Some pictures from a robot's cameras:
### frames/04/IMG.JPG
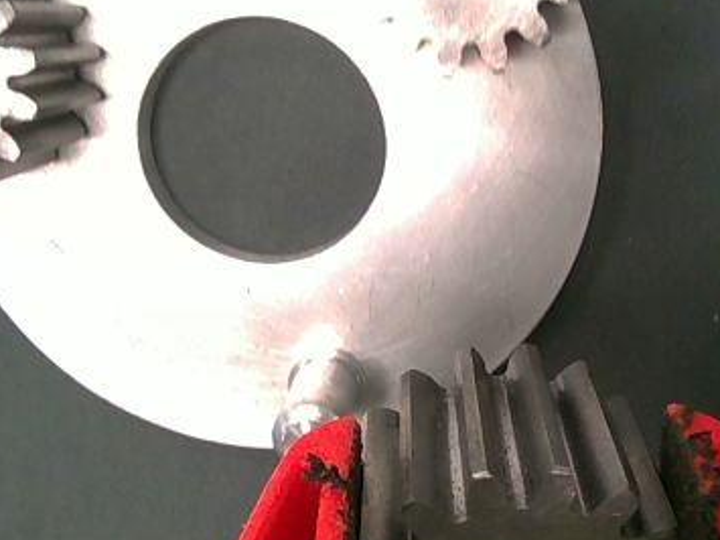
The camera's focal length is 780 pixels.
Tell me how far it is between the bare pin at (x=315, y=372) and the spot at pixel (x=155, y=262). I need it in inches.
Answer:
around 1.6 inches
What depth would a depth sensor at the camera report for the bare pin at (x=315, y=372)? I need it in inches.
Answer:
around 6.6 inches
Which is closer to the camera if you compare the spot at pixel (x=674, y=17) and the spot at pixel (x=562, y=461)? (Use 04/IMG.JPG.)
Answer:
the spot at pixel (x=562, y=461)
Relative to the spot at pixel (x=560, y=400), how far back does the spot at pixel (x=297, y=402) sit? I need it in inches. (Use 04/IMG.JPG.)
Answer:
around 2.7 inches
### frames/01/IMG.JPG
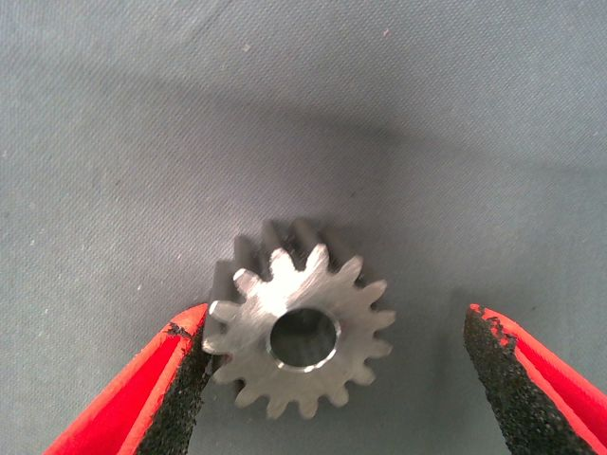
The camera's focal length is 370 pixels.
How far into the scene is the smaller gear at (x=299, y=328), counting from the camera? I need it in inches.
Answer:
around 3.4 inches
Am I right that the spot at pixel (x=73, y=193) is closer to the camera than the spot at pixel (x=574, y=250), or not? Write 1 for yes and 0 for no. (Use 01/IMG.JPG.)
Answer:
1
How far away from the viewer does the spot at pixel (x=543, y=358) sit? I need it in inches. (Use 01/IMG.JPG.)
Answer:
around 2.8 inches
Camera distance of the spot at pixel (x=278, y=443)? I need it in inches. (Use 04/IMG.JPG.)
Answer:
around 6.4 inches
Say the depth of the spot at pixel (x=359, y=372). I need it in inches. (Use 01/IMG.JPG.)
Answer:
around 3.3 inches
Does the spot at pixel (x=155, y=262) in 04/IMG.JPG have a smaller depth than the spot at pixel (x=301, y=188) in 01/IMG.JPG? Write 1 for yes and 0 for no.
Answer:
0
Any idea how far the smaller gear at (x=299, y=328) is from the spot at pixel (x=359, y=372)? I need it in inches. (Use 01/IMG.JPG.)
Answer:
around 0.7 inches
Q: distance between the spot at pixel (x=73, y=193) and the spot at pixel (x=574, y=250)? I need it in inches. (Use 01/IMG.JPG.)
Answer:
around 5.8 inches
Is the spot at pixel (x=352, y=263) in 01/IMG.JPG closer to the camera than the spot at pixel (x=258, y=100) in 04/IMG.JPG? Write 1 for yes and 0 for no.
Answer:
1
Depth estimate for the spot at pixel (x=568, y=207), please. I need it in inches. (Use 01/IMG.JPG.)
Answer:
around 4.4 inches
